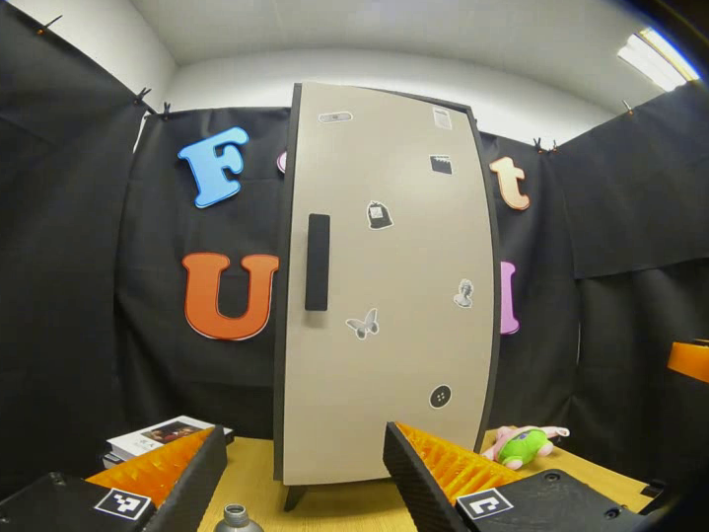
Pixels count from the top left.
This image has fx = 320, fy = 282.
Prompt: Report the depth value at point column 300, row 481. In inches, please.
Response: That's 14.5 inches.

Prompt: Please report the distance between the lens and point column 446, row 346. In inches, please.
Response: Close to 17.8 inches.

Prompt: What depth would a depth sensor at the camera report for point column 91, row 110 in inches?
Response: 24.3 inches or so.

